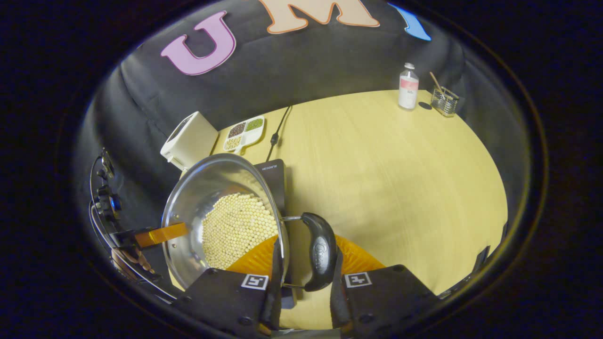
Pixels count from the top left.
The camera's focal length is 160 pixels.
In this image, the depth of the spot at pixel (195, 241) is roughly 20.7 cm.
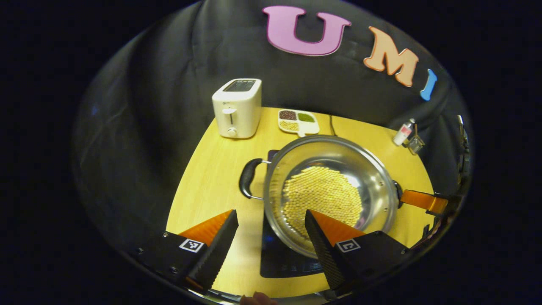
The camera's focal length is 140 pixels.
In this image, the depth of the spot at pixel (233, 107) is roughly 31.6 cm.
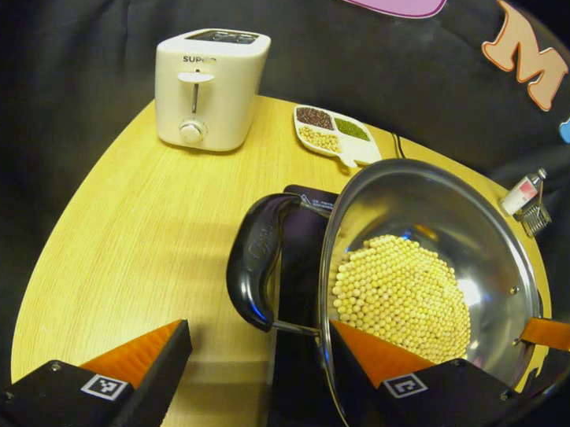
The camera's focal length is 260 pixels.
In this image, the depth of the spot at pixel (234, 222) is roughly 24.2 cm.
